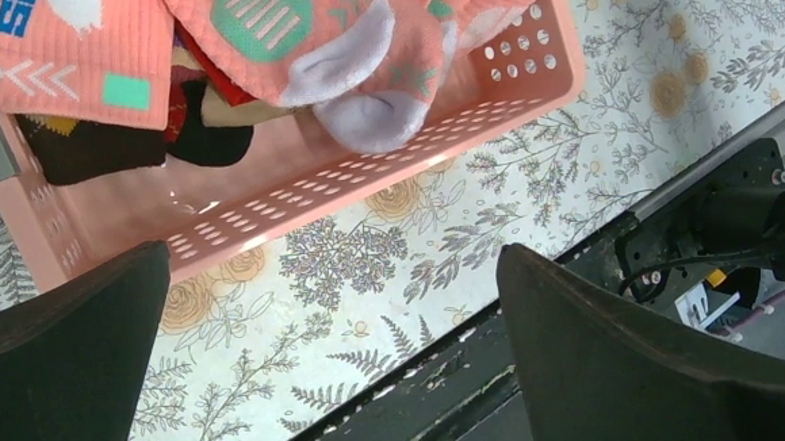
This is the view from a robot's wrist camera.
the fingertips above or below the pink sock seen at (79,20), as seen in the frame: below
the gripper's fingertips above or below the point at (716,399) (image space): above
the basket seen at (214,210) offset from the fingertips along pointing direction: 0.12 metres
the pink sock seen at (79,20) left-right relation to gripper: left
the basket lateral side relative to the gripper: left
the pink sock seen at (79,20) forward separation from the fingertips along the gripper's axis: 0.14 metres
